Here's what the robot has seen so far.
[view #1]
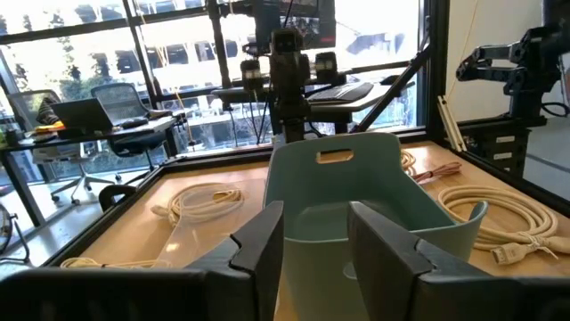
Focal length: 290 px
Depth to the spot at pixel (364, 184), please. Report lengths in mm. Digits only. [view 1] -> 447
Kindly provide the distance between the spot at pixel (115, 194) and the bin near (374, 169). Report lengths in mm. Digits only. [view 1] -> 536
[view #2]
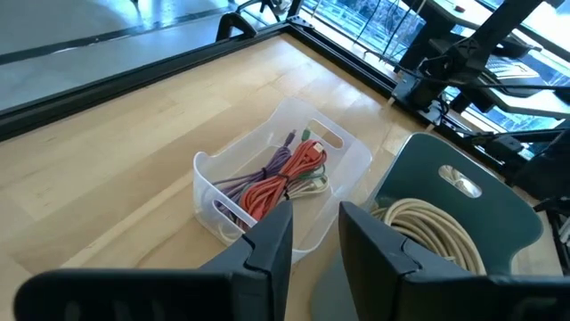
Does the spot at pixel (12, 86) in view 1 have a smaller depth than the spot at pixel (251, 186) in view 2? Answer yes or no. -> No
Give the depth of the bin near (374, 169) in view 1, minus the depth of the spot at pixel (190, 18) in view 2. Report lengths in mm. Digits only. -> -1887
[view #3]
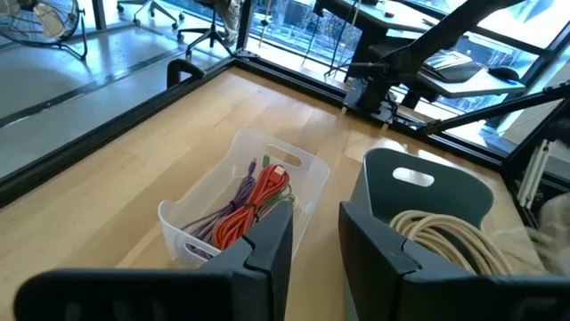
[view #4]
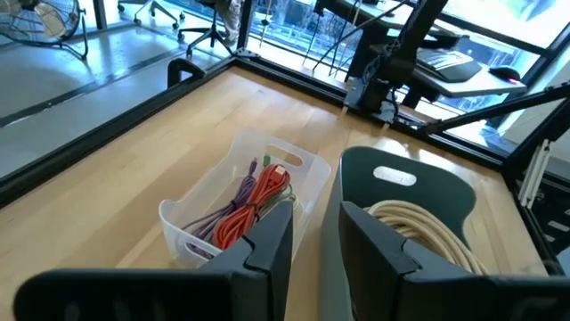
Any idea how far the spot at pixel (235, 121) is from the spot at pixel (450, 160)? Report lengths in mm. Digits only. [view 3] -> 499
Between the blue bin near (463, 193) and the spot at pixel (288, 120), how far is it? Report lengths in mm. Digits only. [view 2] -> 255
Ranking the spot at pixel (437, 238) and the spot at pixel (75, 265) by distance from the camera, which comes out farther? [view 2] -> spot at pixel (437, 238)
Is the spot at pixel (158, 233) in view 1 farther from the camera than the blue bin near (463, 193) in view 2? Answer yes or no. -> Yes
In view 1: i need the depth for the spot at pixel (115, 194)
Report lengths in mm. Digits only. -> 616
